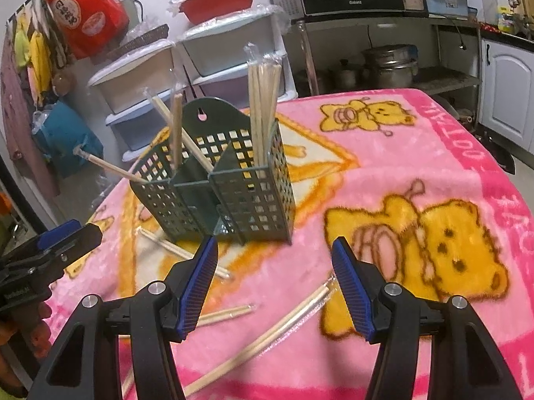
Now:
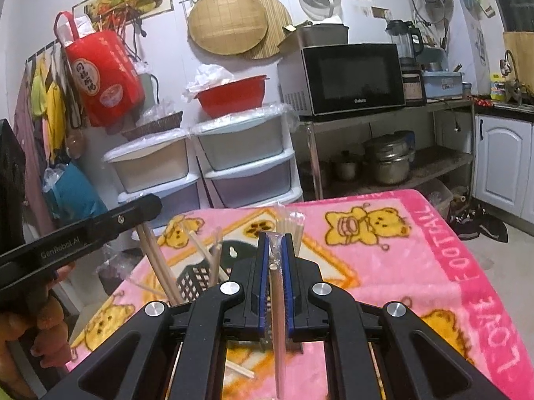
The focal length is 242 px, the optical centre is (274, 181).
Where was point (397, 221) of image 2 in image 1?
[400, 112]
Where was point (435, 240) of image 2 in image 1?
[444, 130]
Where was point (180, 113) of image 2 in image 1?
[164, 27]
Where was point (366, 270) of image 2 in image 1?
[367, 154]
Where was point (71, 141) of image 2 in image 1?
[57, 79]
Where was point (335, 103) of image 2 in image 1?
[328, 4]
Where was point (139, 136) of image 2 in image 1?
[123, 54]
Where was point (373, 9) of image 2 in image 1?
out of view
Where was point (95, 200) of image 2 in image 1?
[85, 133]
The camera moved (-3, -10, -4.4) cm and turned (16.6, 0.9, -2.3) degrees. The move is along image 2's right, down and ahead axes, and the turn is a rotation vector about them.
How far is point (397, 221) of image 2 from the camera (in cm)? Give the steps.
Match in image 1: (400, 112)
Lens distortion: too large to triangulate
Estimated depth ≈ 53.7 cm
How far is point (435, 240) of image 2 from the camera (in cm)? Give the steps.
Match in image 1: (444, 130)
Lens distortion: too large to triangulate
Estimated depth ≈ 42.5 cm
